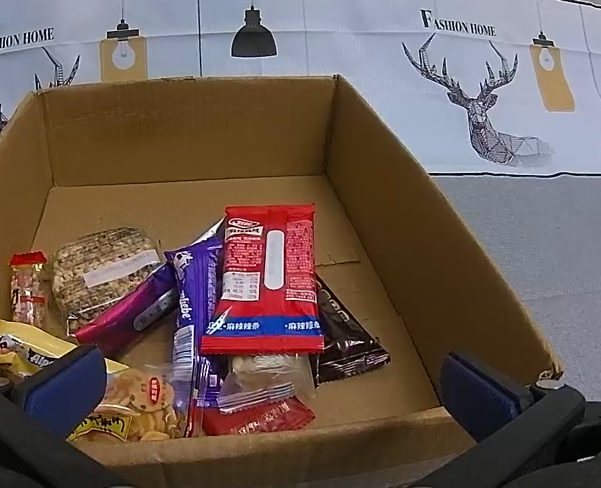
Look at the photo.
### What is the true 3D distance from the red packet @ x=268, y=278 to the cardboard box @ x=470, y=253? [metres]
0.117

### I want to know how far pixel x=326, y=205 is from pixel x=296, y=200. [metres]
0.028

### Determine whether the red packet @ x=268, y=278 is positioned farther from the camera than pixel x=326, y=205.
no

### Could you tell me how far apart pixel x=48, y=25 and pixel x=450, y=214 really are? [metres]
0.559

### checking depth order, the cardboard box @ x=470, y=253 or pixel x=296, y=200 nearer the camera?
cardboard box @ x=470, y=253

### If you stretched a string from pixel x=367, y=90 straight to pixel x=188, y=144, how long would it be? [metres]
0.295

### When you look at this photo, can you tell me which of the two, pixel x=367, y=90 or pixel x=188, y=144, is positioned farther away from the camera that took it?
pixel x=367, y=90

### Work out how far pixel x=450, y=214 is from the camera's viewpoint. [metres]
0.281

